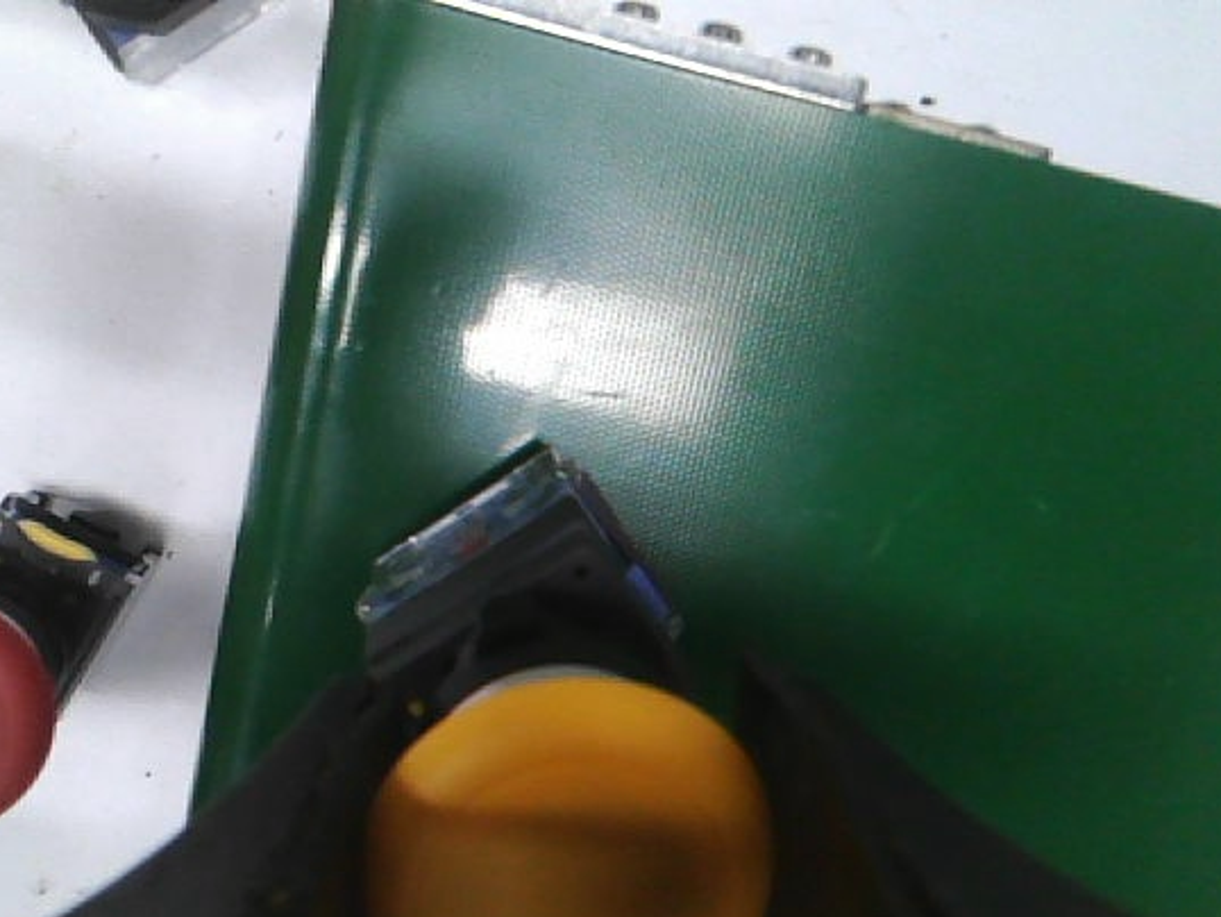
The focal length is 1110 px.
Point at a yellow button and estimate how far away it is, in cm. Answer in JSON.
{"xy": [570, 845], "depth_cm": 9.9}
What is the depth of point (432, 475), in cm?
17.1
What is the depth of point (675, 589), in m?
0.18
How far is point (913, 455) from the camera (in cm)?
18.1
